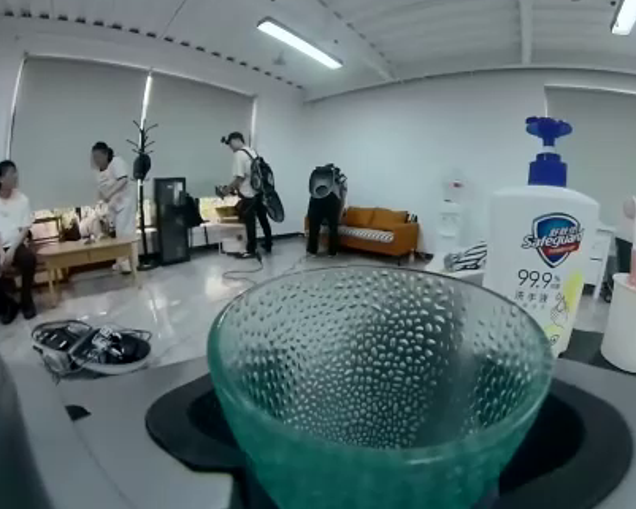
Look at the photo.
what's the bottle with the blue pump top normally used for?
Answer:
It's for dispensing soap to wash your hands.
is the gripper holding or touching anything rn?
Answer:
It looks like the gripper has a green textured glass bowl between its dark jaws, though the actual contact is hard to see.
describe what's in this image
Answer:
A wide-angle view of a green textured glass bowl up close with a white Safeguard pump bottle behind it, in a bright room with several people, a wooden table and an orange-brown sofa.
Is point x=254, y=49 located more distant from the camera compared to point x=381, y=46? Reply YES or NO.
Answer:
YES.
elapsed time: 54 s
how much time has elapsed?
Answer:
54 seconds have elapsed.
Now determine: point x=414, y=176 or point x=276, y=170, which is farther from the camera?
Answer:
Looks like point x=276, y=170.
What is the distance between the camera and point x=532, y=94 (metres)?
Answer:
It's 1.75 m away.
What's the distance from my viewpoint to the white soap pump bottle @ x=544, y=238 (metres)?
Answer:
0.11 m, roughly.
